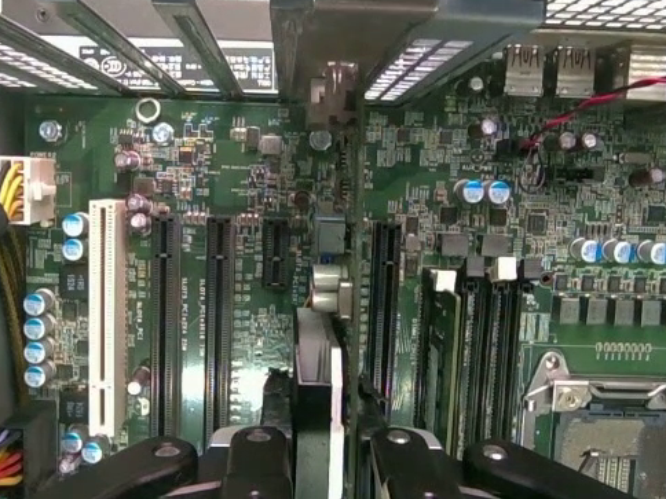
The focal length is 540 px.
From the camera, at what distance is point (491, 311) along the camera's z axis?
8.26 inches

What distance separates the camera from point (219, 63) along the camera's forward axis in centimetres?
14.1

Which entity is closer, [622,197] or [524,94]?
[524,94]

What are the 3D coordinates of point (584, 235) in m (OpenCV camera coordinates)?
(0.095, -0.005, 0.213)

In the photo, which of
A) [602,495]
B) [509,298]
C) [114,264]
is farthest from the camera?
[509,298]

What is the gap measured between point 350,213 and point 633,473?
0.501ft

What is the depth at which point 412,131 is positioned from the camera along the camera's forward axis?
0.202 meters

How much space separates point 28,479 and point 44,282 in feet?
0.227

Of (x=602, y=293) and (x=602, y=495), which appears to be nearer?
(x=602, y=495)

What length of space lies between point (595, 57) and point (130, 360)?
19.8cm

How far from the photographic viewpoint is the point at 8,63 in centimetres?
13.6

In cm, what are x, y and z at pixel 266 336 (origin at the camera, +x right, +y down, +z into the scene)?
(-2.6, 3.3, 20.7)

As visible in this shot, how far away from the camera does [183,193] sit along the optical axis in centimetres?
19.7

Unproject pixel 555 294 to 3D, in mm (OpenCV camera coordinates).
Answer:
(85, 17, 215)

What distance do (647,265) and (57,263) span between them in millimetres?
225

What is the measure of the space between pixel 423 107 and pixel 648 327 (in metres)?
0.122

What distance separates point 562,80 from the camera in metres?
0.189

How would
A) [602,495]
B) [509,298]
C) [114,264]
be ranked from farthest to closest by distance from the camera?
[509,298] → [114,264] → [602,495]

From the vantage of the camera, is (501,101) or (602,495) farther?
(501,101)

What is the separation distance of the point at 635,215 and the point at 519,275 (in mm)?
54

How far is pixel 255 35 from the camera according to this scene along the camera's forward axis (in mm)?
115

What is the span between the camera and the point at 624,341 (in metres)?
0.219

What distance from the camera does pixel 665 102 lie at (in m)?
0.182
